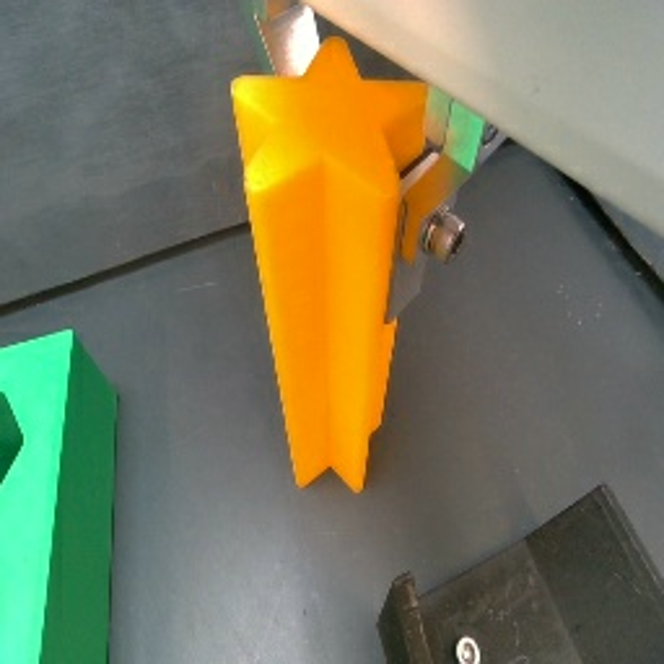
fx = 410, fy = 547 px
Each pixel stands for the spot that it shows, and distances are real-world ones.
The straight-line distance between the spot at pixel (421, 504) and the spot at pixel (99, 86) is 27 centimeters.
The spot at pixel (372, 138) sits 10 centimeters from the camera.
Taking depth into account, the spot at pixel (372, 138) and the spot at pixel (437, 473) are 15 centimeters apart.
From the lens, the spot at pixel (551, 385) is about 23 centimeters away.
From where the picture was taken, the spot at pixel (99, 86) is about 26 centimeters away.
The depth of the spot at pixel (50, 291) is 27 centimeters.
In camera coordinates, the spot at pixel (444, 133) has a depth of 10 centimeters.
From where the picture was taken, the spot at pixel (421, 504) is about 21 centimeters away.
